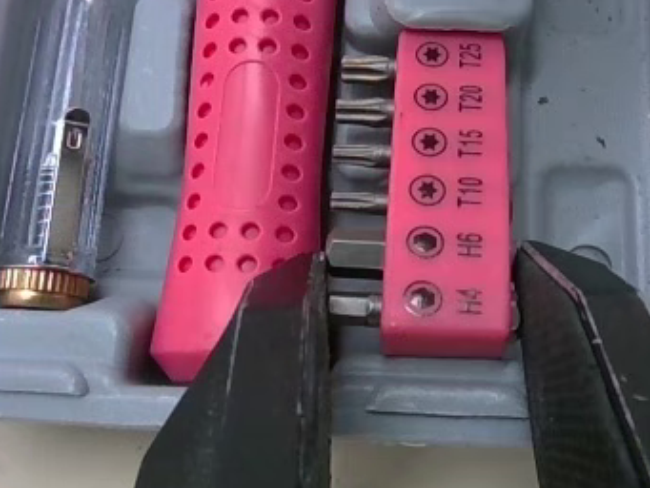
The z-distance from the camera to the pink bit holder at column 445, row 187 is 98 mm.
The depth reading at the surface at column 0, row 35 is 118 mm.
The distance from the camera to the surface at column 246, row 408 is 66 mm.
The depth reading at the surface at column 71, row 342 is 102 mm.
